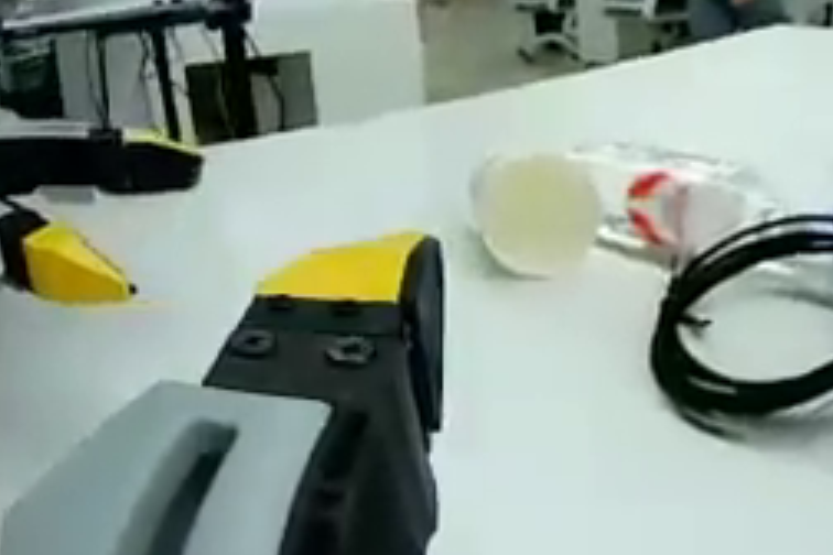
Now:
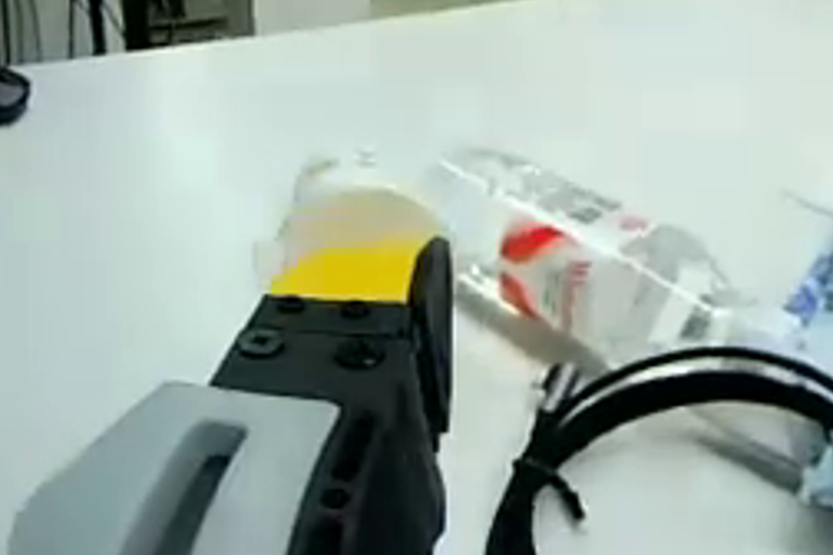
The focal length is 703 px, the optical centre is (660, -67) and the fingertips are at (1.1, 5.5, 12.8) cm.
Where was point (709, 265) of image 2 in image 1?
[768, 183]
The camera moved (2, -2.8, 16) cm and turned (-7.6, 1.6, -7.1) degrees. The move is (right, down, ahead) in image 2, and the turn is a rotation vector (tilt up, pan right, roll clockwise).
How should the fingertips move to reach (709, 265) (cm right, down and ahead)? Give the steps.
Match in image 1: (768, 183)
Lens distortion: large, but it mostly cancels out here
Corrected for the turn = (768, 183) rotated by (7.6, -1.6, 7.1) degrees = (720, 91)
Parallax in y = 91 − 265 = -174 px
Pixels from centre = 91 − (-67) = 158 px
Depth = (focal length × move down − pixels from centre × move ahead) ÷ parallax = (703 × (-2.8) − 158 × 16) ÷ (-174) = (-1968.4 − 2528) ÷ (-174) = -4496.4 ÷ (-174) = 25.8 cm
Right of the camera ≈ 1.9 cm
Down from the camera ≈ 13.2 cm
From the fingertips = (right, down, depth) − fingertips = (1.9, 13.2, 25.8) − (1.1, 5.5, 12.8) = (0.8, 7.7, 13.0) cm
Between the fingers? no
